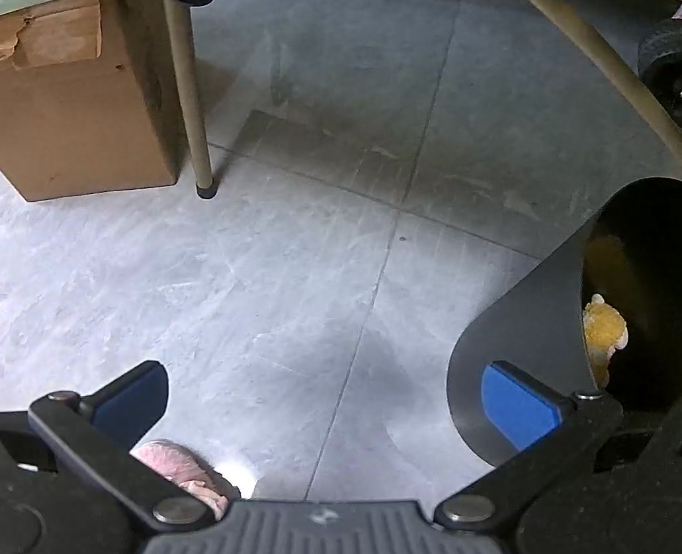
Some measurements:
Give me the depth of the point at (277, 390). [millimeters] 496
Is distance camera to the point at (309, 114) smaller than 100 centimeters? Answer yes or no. Yes
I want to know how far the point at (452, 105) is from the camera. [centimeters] 64.5
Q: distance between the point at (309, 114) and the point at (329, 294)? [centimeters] 24.2
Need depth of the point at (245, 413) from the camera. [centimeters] 48.4
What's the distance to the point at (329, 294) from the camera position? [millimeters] 536
